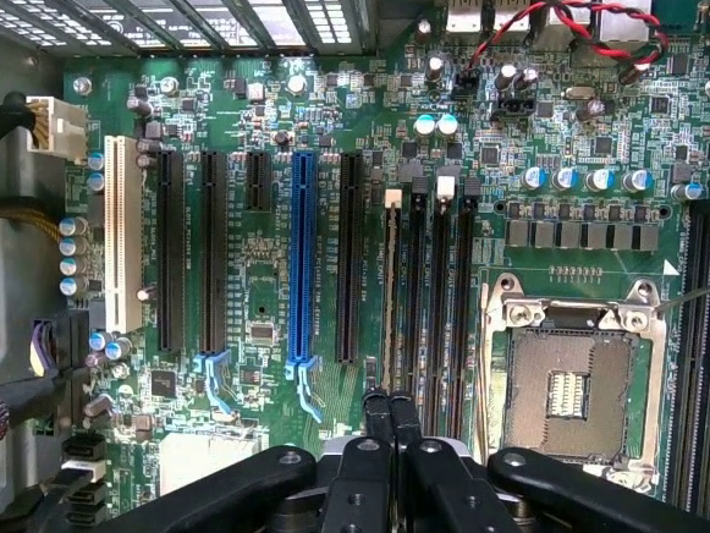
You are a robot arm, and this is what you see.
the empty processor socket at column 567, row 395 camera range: 21 centimetres
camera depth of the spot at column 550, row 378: 21 centimetres
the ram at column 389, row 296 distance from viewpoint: 21 centimetres
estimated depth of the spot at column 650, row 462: 21 centimetres
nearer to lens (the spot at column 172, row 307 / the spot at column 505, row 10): the spot at column 505, row 10
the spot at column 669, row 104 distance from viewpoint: 20 centimetres
